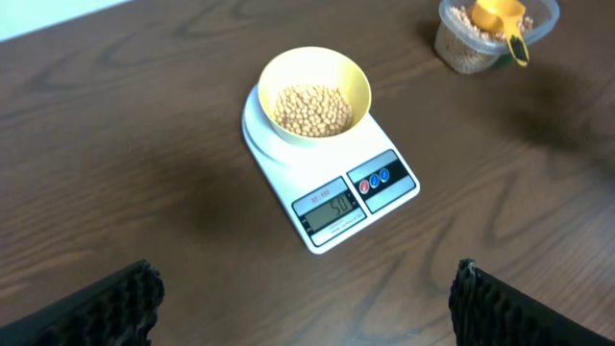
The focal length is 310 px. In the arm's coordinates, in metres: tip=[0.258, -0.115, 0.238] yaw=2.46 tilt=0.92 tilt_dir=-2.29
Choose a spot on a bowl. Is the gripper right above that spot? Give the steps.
Bowl: pixel (308, 65)
Going straight down, the gripper lands at: (294, 314)
Offset right in the picture ≈ 0.007 m
Offset up in the picture ≈ 0.262 m
Picture right, in the arm's axes = (cos(yaw), sin(yaw)) = (cos(2.46), sin(2.46)) = (-0.777, 0.630)
Picture up, in the arm's axes = (-sin(yaw), cos(yaw)) = (-0.630, -0.777)
Move = offset right · picture right + offset up · picture up = 0.007 · (-0.777, 0.630) + 0.262 · (-0.630, -0.777) = (-0.170, -0.199) m
Goal = tip + move = (0.258, -0.115) + (-0.170, -0.199) = (0.088, -0.314) m
Distance to move = √((-0.170)² + (-0.199)²) = 0.262 m
Lined up (within 0.02 m)? 0.262 ≥ 0.02, so no
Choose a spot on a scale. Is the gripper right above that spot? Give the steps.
Scale: pixel (342, 184)
Going straight down, the gripper lands at: (294, 314)
Offset right in the picture ≈ 0.049 m
Offset up in the picture ≈ 0.135 m
Picture right, in the arm's axes = (cos(yaw), sin(yaw)) = (cos(2.46), sin(2.46)) = (-0.777, 0.630)
Picture up, in the arm's axes = (-sin(yaw), cos(yaw)) = (-0.630, -0.777)
Move = offset right · picture right + offset up · picture up = 0.049 · (-0.777, 0.630) + 0.135 · (-0.630, -0.777) = (-0.123, -0.074) m
Goal = tip + move = (0.258, -0.115) + (-0.123, -0.074) = (0.135, -0.189) m
Distance to move = √((-0.123)² + (-0.074)²) = 0.144 m
Lined up (within 0.02 m)? 0.144 ≥ 0.02, so no
